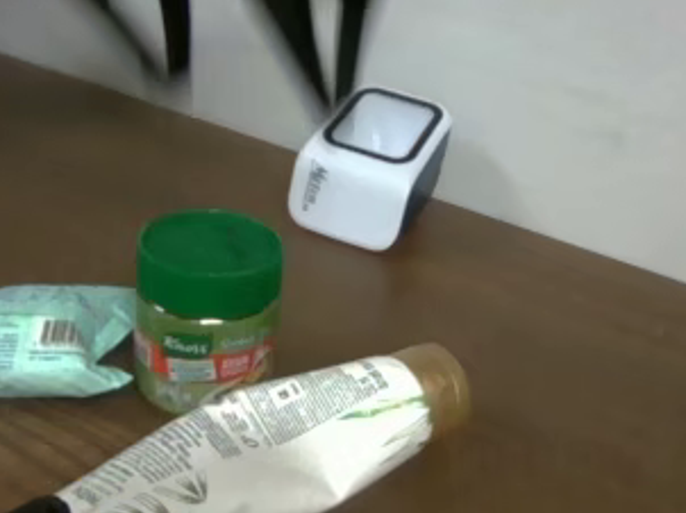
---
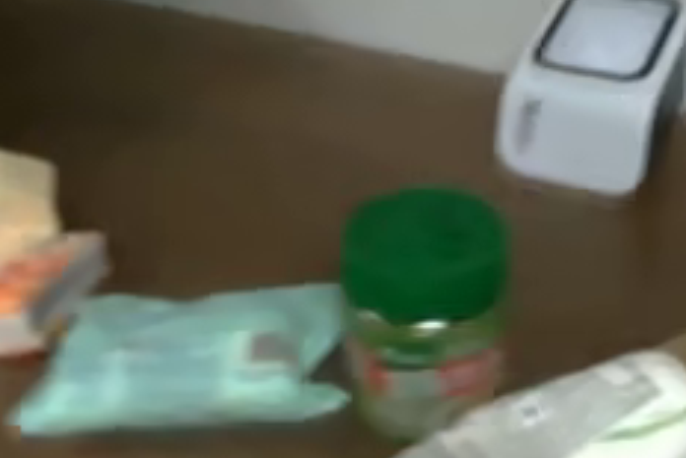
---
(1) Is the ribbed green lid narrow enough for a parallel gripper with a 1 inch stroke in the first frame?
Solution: no
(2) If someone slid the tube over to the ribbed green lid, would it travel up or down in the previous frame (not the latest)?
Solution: up
